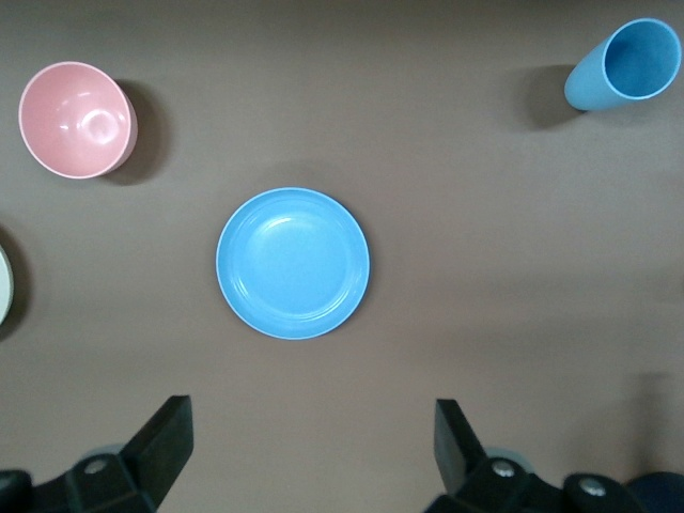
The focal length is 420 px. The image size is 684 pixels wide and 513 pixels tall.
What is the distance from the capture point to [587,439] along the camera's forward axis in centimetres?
57.4

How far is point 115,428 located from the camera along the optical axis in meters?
0.593

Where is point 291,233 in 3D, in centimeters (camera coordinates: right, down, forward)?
(-7.1, -3.3, 54.7)

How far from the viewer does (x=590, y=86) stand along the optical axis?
18.24 inches

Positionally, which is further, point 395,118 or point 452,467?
point 395,118

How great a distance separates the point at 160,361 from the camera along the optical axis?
0.579 metres

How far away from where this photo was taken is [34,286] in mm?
572

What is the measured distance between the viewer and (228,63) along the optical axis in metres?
0.529

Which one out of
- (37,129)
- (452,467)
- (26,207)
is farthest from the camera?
(26,207)

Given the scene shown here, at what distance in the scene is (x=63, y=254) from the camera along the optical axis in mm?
566

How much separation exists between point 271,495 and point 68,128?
0.574m

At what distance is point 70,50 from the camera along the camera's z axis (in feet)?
1.750

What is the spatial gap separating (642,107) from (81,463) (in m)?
0.657

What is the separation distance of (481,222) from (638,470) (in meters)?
0.419

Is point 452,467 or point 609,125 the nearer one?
point 452,467

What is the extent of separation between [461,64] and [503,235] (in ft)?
0.740

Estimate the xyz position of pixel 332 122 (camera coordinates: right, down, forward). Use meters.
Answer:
(-0.015, -0.176, 0.534)

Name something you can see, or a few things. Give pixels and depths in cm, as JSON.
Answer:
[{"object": "light blue plate", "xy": [293, 264], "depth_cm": 55.1}, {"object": "pink bowl", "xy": [76, 118], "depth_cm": 52.8}]
